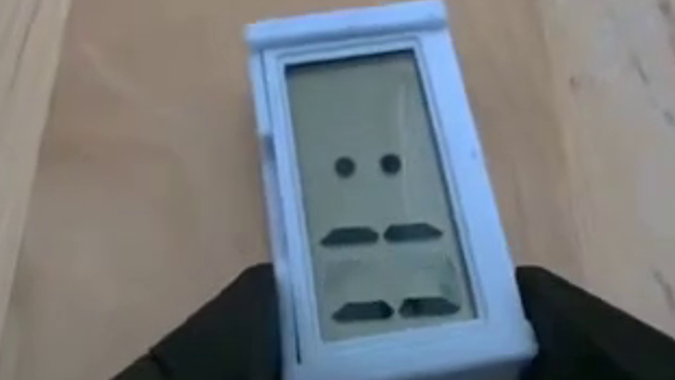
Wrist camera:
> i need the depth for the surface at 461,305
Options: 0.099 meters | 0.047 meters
0.099 meters
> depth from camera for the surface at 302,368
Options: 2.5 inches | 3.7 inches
3.7 inches
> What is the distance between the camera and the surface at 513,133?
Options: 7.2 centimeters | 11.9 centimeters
11.9 centimeters
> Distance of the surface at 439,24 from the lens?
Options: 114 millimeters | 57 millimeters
114 millimeters
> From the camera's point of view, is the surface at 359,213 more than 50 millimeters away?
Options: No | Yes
Yes
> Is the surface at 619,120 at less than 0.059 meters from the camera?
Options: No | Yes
No
